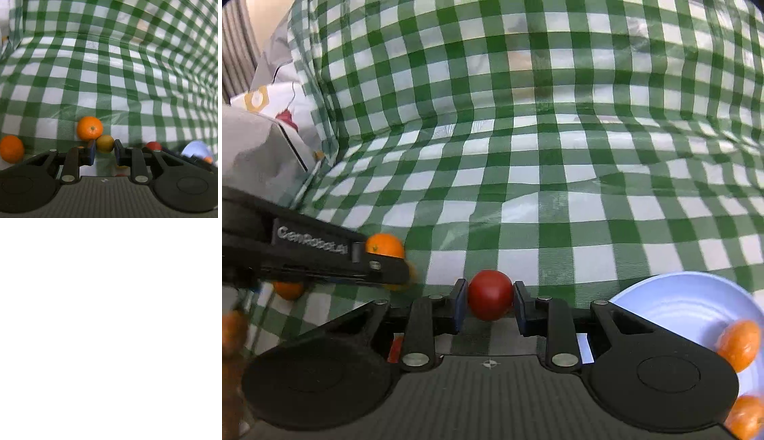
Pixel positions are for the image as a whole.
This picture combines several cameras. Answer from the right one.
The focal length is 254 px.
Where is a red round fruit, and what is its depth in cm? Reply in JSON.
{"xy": [490, 300], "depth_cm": 12.9}
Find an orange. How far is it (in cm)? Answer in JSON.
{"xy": [385, 246], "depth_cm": 19.6}
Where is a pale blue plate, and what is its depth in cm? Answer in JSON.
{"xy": [689, 305], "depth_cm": 13.4}
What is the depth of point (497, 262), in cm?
20.2
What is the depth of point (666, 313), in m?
0.14
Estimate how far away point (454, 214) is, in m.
0.24
